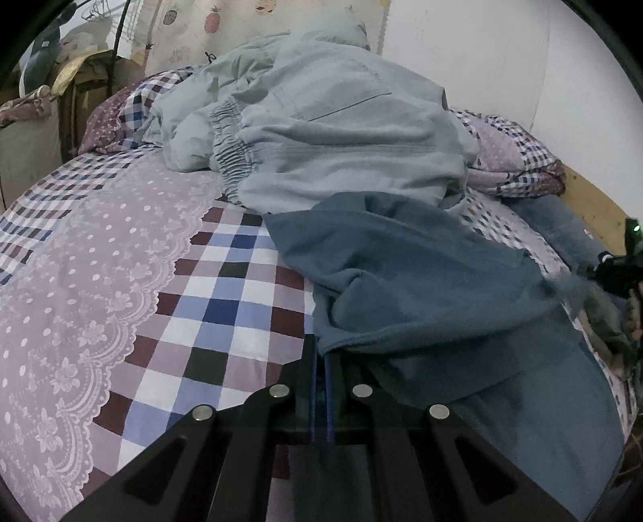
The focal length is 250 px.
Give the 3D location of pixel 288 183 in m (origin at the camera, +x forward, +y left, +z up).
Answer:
(0.256, 0.031, 0.105)

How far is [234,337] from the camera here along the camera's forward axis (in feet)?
0.497

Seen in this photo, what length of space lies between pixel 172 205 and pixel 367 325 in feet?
0.905

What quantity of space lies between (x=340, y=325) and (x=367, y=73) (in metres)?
0.367

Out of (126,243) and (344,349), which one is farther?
(126,243)

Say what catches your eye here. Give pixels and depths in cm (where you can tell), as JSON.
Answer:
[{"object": "checked lilac bedspread", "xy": [225, 289], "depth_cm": 18.4}, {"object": "white wall", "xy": [482, 60]}, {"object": "dark blue cloth garment", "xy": [422, 289], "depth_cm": 16.9}]

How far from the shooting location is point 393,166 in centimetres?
25.1

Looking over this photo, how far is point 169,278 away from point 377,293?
0.552 ft

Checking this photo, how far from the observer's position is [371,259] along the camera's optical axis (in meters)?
0.189

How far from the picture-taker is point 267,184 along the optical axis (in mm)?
259

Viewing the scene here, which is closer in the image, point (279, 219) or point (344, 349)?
point (344, 349)

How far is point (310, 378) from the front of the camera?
0.084 metres

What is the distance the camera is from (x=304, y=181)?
26.0 centimetres

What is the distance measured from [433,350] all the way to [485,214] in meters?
0.553

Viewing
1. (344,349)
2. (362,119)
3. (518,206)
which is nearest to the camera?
(344,349)

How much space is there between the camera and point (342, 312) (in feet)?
0.513

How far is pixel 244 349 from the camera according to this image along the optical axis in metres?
0.146

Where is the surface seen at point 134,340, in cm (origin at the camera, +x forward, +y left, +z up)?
(12.7, 12.1, -4.1)
